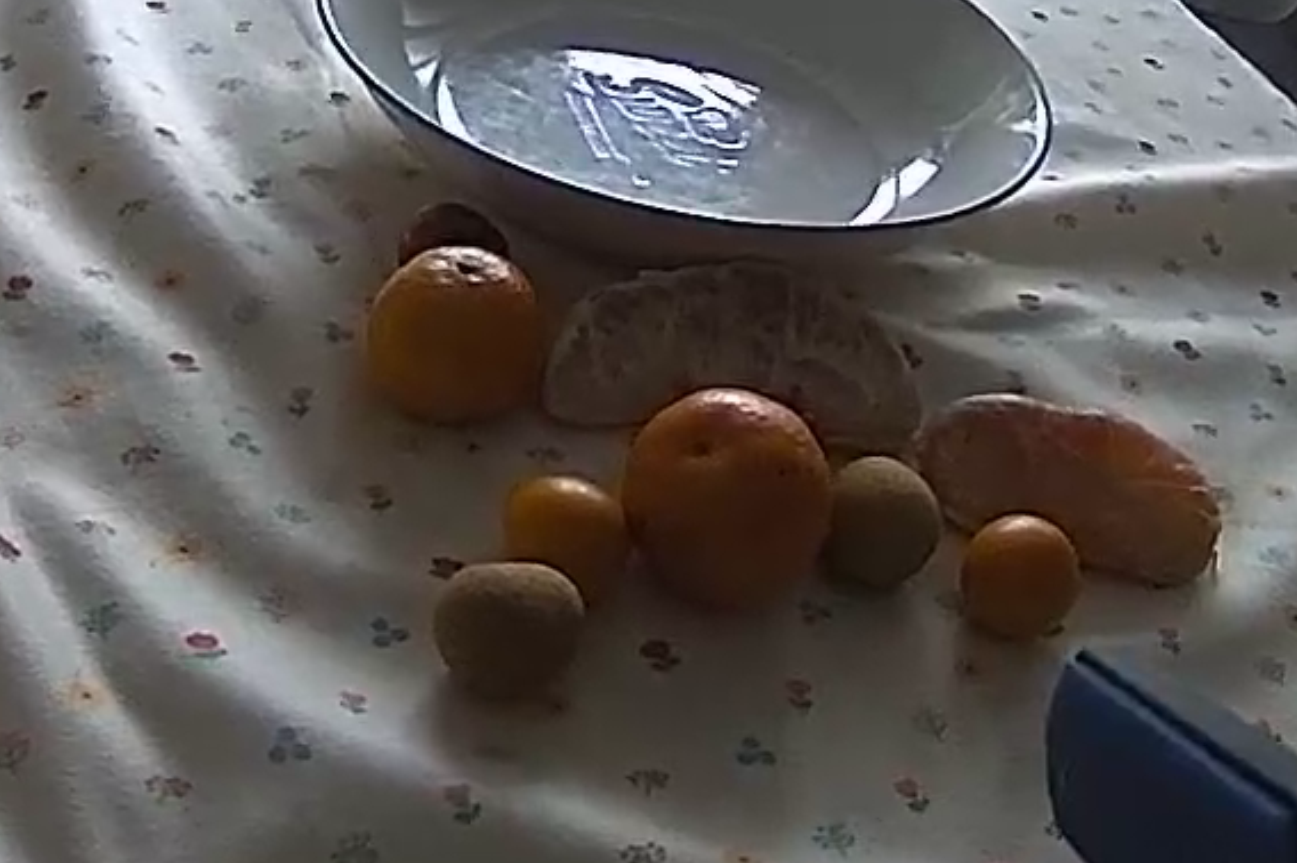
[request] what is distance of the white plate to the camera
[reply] Around 20 inches.
